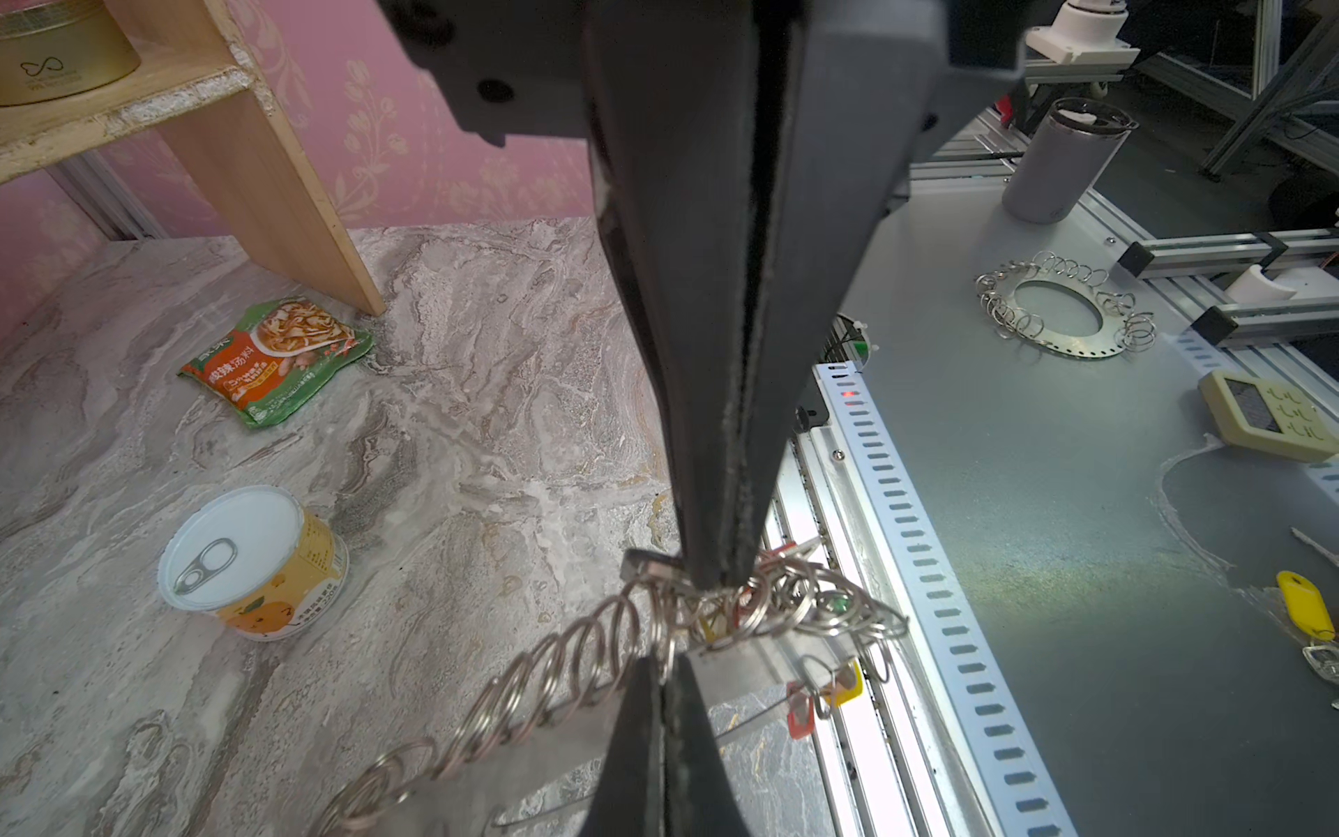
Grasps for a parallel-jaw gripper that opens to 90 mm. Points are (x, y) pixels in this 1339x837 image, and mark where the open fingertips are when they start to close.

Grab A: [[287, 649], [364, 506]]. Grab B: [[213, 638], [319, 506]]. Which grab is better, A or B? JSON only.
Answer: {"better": "B", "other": "slips"}

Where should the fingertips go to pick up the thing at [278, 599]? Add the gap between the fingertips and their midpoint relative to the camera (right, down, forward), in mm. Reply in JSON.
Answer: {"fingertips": [[197, 635], [321, 504]], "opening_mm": 90, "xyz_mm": [-261, 94, 307]}

